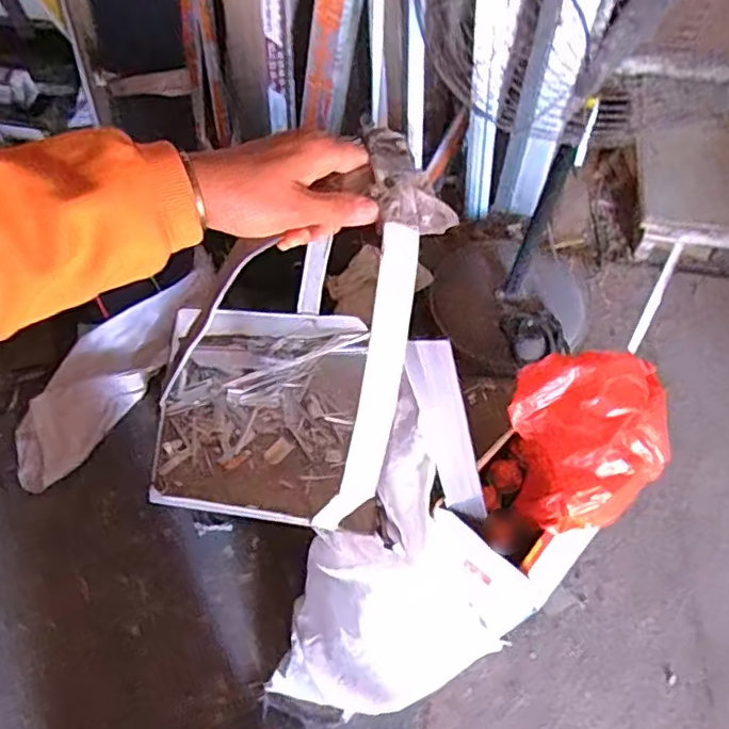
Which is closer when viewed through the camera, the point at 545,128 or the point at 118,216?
the point at 118,216

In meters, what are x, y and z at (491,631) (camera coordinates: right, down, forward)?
(0.250, 0.524, 1.245)

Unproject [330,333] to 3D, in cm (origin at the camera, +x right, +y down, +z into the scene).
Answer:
(-4.7, -4.4, 88.2)

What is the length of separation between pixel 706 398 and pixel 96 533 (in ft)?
4.809

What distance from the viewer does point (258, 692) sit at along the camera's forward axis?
124.0cm

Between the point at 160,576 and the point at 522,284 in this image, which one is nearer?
the point at 160,576

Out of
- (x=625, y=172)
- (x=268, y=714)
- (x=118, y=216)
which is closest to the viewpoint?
(x=118, y=216)

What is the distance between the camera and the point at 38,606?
4.459 ft

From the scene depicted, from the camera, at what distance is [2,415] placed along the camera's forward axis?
154.6 cm

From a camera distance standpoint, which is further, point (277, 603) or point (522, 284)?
point (522, 284)

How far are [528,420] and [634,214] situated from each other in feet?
3.320

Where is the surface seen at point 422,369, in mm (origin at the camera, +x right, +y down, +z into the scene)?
(69, 6, 750)

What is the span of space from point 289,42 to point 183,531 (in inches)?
47.96

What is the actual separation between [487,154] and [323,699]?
4.569 feet

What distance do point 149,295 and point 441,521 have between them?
926 mm

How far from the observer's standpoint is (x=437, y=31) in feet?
5.527

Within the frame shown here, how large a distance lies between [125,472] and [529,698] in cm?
98.3

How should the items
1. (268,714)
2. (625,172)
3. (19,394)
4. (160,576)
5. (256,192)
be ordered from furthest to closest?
(625,172) > (19,394) > (160,576) > (268,714) > (256,192)

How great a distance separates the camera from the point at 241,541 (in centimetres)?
139.7

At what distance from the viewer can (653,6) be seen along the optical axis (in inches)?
32.30

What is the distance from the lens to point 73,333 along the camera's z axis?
1567 mm

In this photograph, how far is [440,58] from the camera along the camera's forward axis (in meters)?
1.730

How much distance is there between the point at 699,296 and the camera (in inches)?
66.52
